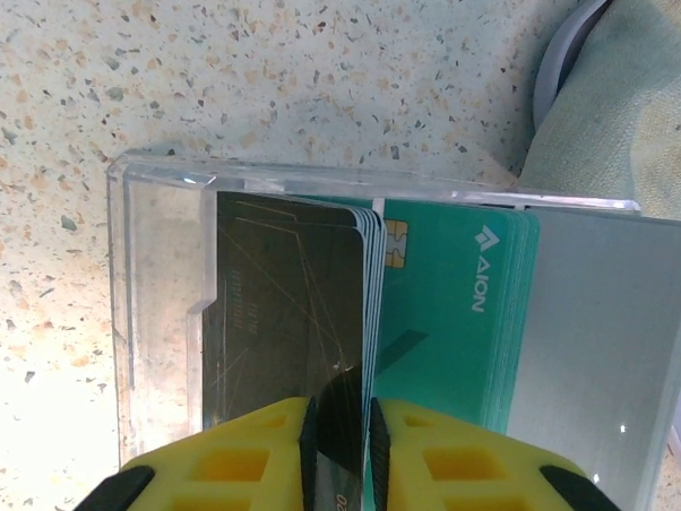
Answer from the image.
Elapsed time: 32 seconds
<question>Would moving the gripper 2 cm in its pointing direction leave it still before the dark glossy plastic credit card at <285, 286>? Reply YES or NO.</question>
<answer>NO</answer>
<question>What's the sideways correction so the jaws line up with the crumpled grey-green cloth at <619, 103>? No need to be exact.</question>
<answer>8 cm to the right</answer>
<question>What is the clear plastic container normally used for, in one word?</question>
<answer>Storage</answer>
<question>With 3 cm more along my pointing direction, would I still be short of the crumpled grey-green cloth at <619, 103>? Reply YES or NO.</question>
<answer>YES</answer>
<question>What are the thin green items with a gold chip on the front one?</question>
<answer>Plastic bank cards</answer>
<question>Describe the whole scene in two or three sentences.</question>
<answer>A clear plastic box holding stacks of dark and green plastic cards, with a flat grey section to the right, rests on a pale speckled surface. Yellow gripper fingers with black tips reach in from the bottom over the dark cards. A greyish-green fabric item is partly visible in the upper right corner.</answer>
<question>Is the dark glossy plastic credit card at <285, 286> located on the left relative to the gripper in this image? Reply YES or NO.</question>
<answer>YES</answer>
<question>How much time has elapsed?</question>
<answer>The elapsed time is 32 seconds.</answer>
